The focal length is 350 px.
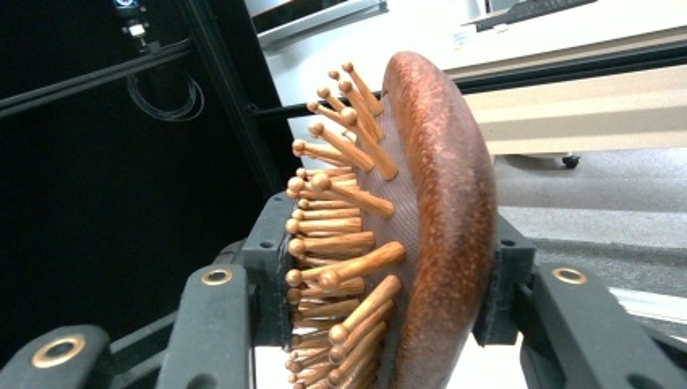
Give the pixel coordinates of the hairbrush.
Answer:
(441, 235)

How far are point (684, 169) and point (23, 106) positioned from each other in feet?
7.486

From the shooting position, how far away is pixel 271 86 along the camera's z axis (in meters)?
1.331

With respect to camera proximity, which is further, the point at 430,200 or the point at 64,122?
the point at 64,122

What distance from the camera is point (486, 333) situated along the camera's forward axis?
8.4cm

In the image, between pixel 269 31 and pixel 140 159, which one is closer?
pixel 140 159

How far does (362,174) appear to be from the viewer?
3.93 inches

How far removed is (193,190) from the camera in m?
1.431

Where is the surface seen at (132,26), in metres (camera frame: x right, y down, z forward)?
(-0.703, -0.559, 1.167)

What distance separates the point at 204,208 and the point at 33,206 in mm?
561

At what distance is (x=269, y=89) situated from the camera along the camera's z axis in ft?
4.406

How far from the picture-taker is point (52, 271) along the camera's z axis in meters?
1.081

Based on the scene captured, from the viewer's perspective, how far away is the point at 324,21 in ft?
4.259

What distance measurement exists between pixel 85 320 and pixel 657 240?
191.3 centimetres

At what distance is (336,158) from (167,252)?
1462 millimetres

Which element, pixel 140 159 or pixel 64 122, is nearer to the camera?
pixel 64 122

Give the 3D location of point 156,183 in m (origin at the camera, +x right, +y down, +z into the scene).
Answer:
(-0.698, -0.038, 1.315)

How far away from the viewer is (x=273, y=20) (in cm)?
140.7
